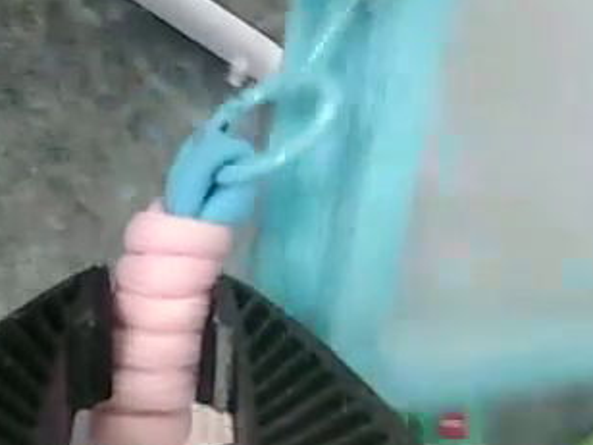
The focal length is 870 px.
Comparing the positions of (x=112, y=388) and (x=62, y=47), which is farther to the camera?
(x=62, y=47)

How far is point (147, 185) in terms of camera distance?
0.818ft

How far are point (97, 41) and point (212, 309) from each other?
0.136m

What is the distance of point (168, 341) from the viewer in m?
0.129

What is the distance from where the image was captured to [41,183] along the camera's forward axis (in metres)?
0.240

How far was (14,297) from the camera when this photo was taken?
0.783 feet

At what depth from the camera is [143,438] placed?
130 millimetres

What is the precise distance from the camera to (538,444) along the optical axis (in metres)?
0.294

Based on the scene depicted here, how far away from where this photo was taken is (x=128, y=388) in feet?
0.421

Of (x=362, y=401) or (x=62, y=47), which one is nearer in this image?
(x=362, y=401)

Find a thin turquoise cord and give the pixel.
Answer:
(241, 143)

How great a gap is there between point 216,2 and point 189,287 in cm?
14.5

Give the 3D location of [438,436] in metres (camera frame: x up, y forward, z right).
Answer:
(-0.065, 0.278, 0.043)

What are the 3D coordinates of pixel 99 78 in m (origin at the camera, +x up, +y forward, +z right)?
(0.042, 0.244, -0.057)

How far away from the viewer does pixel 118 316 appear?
0.428ft

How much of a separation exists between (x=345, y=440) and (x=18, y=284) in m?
0.162

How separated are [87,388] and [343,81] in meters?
0.071
